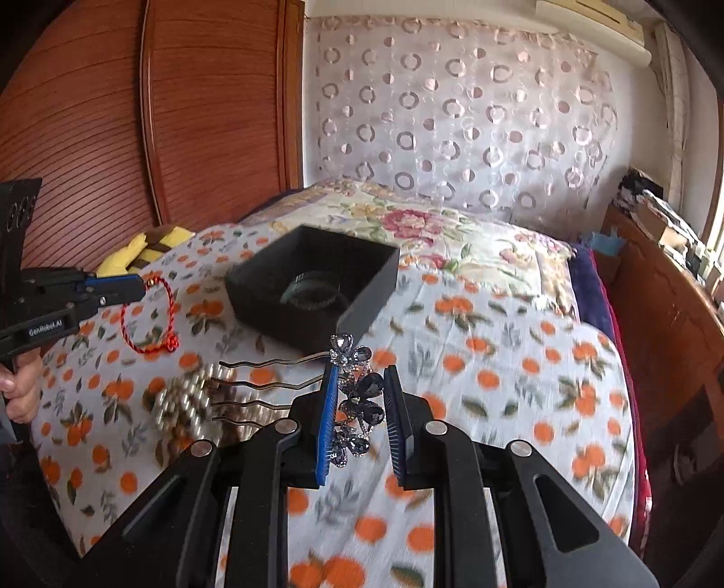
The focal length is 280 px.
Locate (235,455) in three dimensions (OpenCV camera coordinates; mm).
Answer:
(-38, 45, 69)

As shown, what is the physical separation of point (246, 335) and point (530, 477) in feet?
0.85

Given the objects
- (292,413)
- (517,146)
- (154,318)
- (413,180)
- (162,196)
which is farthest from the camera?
(413,180)

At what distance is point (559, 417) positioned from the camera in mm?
185

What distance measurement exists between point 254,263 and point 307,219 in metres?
0.84

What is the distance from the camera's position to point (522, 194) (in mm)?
1652

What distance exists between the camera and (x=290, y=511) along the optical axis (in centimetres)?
13.8

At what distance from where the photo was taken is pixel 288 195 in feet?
4.04

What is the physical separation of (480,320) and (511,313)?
46 mm

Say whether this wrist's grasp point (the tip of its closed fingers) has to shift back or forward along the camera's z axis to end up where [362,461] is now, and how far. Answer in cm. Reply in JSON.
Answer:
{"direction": "forward", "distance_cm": 4.1}

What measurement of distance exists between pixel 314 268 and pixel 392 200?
3.697 feet

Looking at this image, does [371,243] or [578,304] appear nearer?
[371,243]

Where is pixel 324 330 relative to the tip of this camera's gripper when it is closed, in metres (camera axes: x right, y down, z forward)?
(-0.028, -0.018, 0.075)

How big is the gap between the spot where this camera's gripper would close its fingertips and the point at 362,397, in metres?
0.01

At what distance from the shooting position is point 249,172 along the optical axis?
3.538ft

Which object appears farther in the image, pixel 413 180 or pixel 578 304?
pixel 413 180

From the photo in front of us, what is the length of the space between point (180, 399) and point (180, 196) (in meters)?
0.92

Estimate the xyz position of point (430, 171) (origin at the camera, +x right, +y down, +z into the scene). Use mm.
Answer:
(515, -996, 1858)

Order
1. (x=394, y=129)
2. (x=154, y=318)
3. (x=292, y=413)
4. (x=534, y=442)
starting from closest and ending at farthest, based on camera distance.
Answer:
(x=292, y=413) → (x=534, y=442) → (x=154, y=318) → (x=394, y=129)

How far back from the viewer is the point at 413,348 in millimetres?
251

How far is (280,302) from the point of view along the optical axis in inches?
8.25

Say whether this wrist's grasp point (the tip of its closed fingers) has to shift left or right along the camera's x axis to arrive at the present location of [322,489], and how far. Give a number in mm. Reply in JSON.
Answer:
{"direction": "left", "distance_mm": 26}

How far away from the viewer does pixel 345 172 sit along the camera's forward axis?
83.44 inches

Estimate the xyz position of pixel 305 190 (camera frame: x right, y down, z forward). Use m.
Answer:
(-0.285, -0.592, 1.331)

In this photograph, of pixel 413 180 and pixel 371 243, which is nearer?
pixel 371 243

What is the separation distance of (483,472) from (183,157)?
1.10 metres

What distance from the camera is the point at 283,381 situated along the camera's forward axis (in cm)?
21.9
